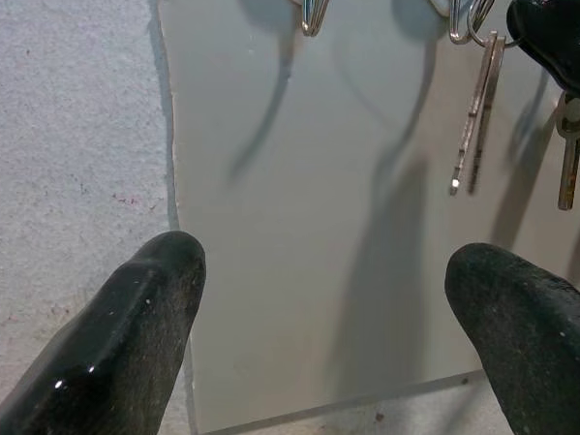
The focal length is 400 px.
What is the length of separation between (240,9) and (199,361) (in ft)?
0.454

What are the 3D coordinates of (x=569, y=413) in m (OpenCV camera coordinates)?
(0.044, 0.031, 0.060)

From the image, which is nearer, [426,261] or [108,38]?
[108,38]

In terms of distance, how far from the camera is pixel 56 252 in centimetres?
15.0

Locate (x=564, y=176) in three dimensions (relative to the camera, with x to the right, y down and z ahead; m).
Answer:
(0.117, -0.017, 0.165)

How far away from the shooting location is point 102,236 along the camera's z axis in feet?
0.501

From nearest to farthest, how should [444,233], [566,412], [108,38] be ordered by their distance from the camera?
[566,412] < [108,38] < [444,233]

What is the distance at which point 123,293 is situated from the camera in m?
0.068

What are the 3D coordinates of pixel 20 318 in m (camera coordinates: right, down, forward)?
(-0.101, 0.038, 0.149)

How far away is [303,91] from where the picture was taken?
0.150m

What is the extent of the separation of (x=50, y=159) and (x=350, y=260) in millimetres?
122

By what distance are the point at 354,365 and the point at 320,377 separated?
1.7cm

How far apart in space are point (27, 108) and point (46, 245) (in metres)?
0.049

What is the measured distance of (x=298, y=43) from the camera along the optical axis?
146 millimetres

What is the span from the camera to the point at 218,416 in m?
0.171

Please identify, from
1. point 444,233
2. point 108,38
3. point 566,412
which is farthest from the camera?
point 444,233

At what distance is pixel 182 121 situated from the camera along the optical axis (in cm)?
14.6

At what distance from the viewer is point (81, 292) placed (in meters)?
0.154

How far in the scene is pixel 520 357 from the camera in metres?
0.072

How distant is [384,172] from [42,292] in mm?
142

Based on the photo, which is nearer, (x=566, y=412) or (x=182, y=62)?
(x=566, y=412)

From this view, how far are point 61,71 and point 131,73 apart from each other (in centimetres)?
2.3
